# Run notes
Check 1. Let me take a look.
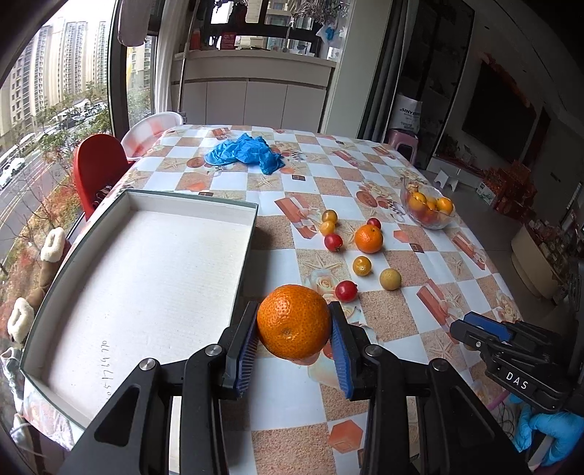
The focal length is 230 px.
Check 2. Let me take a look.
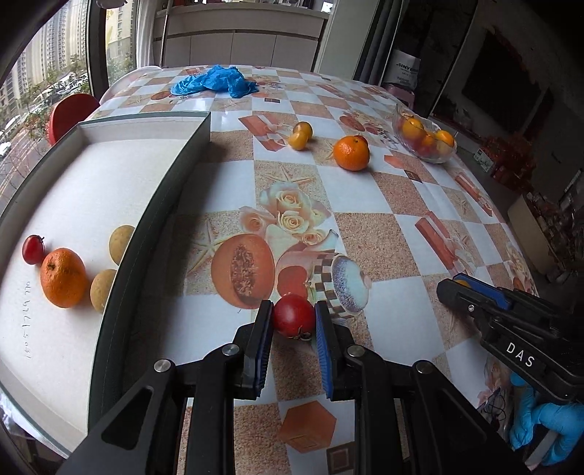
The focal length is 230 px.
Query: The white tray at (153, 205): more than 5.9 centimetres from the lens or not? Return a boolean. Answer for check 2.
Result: True
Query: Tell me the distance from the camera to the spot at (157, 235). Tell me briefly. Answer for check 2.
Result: Maybe 13.4 centimetres.
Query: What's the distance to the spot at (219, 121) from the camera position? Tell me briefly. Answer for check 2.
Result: Estimated at 24.6 centimetres.
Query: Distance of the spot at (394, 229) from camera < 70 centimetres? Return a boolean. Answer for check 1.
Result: True
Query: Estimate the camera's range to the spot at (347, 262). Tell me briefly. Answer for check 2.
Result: I'd estimate 16.1 centimetres.
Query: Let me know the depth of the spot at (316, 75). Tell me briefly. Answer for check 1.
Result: Looks like 125.0 centimetres.
